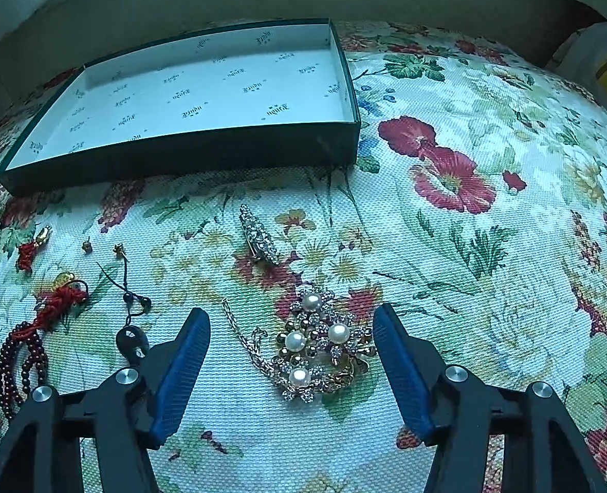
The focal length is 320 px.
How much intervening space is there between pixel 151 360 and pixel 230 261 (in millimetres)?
92

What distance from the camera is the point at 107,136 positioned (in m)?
0.242

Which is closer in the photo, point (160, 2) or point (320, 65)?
point (320, 65)

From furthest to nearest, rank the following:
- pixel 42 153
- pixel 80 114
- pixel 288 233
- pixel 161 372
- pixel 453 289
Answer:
pixel 80 114
pixel 42 153
pixel 288 233
pixel 453 289
pixel 161 372

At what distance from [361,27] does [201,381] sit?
19.47 inches

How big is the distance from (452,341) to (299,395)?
0.255 ft

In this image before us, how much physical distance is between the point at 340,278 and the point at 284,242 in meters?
0.037

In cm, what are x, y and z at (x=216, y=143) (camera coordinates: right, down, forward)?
(-5.4, -6.4, 18.3)

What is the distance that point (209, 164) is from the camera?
0.655ft

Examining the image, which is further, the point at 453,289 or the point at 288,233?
the point at 288,233

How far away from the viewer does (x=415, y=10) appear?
1.436ft

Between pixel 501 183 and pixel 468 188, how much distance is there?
3.2 cm

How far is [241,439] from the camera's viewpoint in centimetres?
12.0

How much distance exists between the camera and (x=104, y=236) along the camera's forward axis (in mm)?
183

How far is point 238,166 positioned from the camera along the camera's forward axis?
0.203 m

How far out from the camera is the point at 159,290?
161mm

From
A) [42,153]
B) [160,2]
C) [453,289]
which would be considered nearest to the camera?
[453,289]

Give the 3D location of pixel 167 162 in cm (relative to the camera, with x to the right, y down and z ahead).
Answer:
(-9.2, -5.7, 19.6)

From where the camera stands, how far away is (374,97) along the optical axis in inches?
9.79

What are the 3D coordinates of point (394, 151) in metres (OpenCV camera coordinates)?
(0.065, -0.067, 0.209)

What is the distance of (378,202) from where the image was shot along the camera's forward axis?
18.6 cm

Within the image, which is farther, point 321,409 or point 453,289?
point 453,289

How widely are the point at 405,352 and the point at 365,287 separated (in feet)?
0.227
